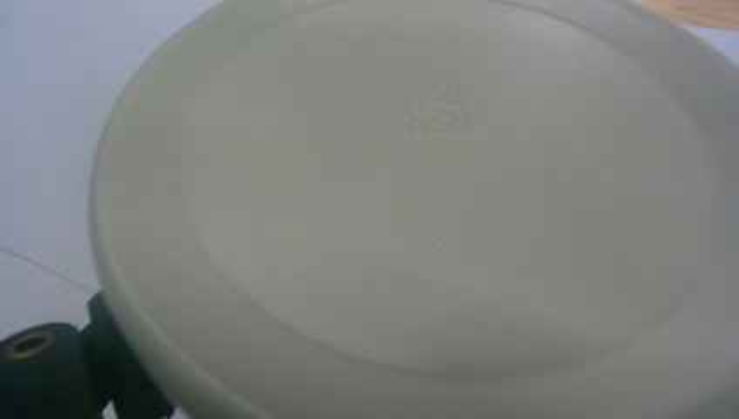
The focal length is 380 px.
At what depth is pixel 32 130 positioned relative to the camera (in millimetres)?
226

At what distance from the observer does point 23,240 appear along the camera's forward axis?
0.181 meters

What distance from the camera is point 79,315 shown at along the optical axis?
0.521 feet

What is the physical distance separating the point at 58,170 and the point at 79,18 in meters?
0.173

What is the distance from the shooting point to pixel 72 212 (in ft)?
0.623

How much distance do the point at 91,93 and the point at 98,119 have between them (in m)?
0.030

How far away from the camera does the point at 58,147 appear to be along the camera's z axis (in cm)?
21.7

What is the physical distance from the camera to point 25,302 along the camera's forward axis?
6.41 inches

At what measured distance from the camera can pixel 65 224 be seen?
0.186 m

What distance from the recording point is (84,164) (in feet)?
0.683

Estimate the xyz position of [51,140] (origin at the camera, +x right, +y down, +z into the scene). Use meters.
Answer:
(-0.187, -0.040, 0.221)

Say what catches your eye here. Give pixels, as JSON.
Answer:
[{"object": "lid", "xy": [436, 217]}]

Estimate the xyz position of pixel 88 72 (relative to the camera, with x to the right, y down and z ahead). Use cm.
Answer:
(-19.3, -9.4, 25.8)

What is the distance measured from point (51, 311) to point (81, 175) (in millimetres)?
79
